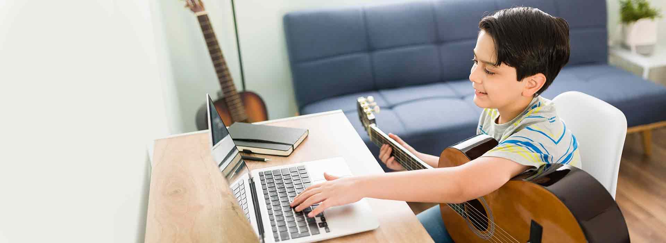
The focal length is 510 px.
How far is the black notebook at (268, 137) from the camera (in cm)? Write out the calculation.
Opposite edges: (227, 129), (306, 137)
True size ~ 21.6 cm
Size in pixels = sqrt((306 - 227)**2 + (137 - 129)**2) = 79 px
Depth = focal length * true size / size in pixels = 510 * 21.6 / 79 = 139.4 cm
